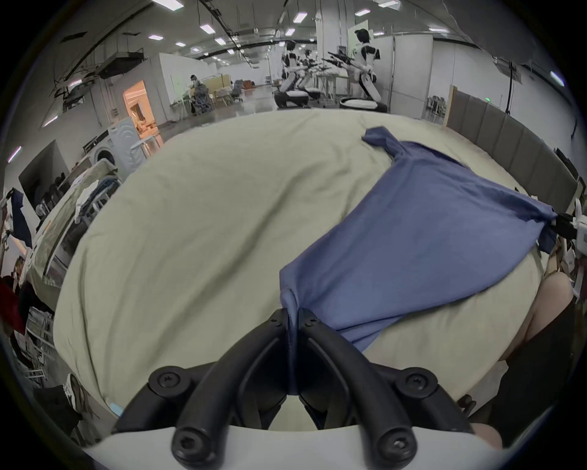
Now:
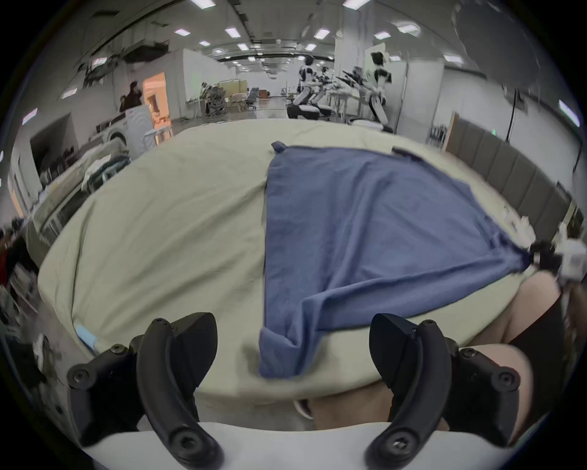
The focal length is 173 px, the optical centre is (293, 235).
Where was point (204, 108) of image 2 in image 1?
[190, 108]
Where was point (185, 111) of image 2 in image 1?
[171, 114]
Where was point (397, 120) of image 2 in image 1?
[390, 95]
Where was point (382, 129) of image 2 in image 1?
[377, 108]
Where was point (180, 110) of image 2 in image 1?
[165, 114]
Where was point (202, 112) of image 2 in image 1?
[188, 112]
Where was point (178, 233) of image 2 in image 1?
[181, 305]
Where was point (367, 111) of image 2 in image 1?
[358, 90]
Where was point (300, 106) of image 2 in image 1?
[287, 92]
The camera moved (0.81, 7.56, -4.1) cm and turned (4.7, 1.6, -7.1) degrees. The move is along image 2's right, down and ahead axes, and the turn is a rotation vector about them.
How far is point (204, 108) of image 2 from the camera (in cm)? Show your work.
Same point in image 1: (190, 108)
Lens distortion: too large to triangulate
Estimated depth ≈ 492.5 cm
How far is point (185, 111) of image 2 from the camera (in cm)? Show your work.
Same point in image 1: (171, 114)
Lens distortion: too large to triangulate
Estimated depth ≈ 464.2 cm
